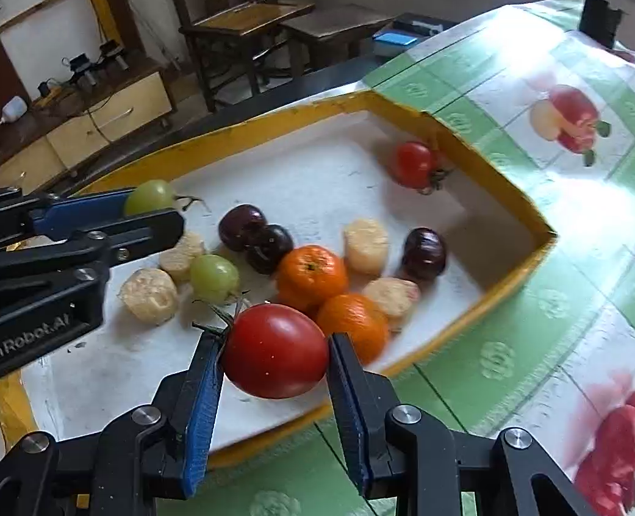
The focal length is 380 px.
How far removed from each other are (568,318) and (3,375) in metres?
0.266

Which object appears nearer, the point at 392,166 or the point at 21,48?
the point at 392,166

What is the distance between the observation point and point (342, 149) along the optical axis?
0.909ft

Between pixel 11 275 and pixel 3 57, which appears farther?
pixel 3 57

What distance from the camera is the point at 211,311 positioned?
20.4 centimetres

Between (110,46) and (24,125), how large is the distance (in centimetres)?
56.7

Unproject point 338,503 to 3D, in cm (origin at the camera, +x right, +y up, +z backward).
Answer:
(1.3, -11.3, -14.7)

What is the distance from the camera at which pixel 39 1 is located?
107.7 centimetres

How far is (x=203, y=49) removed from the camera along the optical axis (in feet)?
4.719

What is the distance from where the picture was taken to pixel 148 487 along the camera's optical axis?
0.059m

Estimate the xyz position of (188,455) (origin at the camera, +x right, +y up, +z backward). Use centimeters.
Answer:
(-2.6, -4.3, -6.9)

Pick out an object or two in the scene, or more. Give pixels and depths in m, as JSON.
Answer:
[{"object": "green fruit", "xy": [215, 277], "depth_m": 0.193}, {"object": "red tomato", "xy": [276, 351], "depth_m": 0.102}]

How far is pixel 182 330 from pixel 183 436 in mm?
134

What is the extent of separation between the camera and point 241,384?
4.14 inches

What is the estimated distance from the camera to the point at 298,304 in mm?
185

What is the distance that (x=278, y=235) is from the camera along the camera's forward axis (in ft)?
0.663

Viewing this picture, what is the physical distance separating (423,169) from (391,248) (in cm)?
5.7

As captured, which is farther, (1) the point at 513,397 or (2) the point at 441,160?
(2) the point at 441,160
